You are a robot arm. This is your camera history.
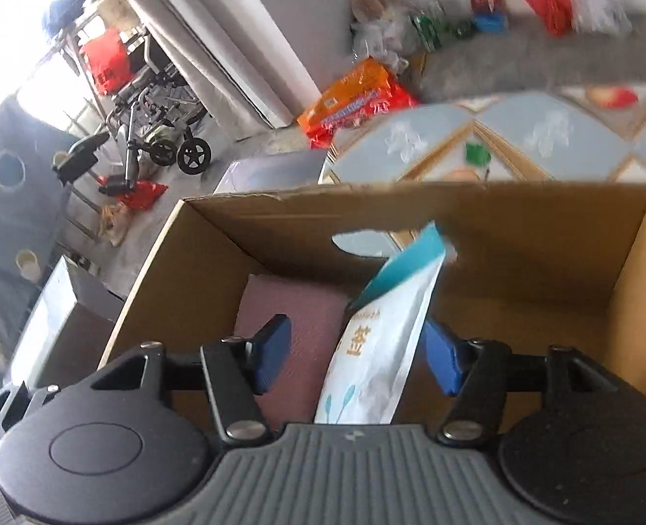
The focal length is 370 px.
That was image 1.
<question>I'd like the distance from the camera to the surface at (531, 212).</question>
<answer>The surface at (531, 212) sits about 13.6cm away.</answer>
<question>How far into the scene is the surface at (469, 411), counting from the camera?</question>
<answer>The surface at (469, 411) sits about 6.1cm away.</answer>
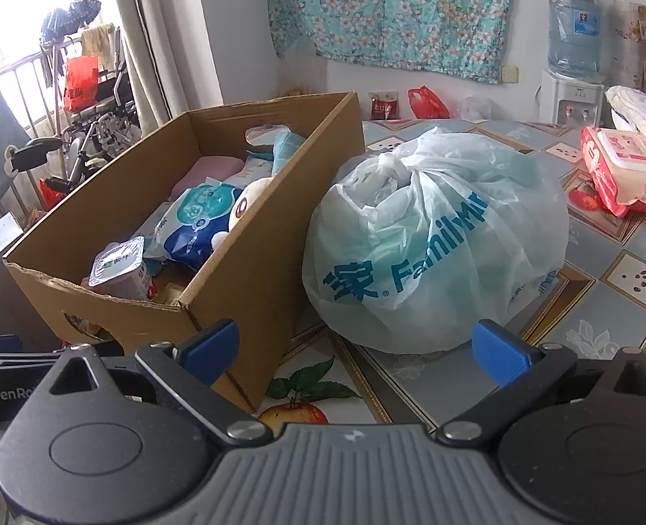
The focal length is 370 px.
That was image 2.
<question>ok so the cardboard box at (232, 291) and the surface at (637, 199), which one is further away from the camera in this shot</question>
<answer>I think the surface at (637, 199).</answer>
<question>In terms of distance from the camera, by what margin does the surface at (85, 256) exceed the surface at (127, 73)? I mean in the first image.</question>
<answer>The surface at (85, 256) is farther by 45.4cm.</answer>
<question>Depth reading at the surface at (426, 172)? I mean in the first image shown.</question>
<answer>Maybe 31.2cm.</answer>
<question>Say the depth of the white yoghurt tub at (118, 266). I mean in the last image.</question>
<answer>The depth is 31.8cm.</answer>
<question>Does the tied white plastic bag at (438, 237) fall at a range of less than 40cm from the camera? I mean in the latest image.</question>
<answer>yep</answer>
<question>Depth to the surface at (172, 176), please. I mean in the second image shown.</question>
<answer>Depth: 51.8cm.</answer>
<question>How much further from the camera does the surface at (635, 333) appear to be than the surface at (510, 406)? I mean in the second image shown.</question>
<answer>I'd say 15.6cm.</answer>
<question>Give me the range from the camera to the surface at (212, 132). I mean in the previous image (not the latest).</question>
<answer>About 177.5cm.</answer>
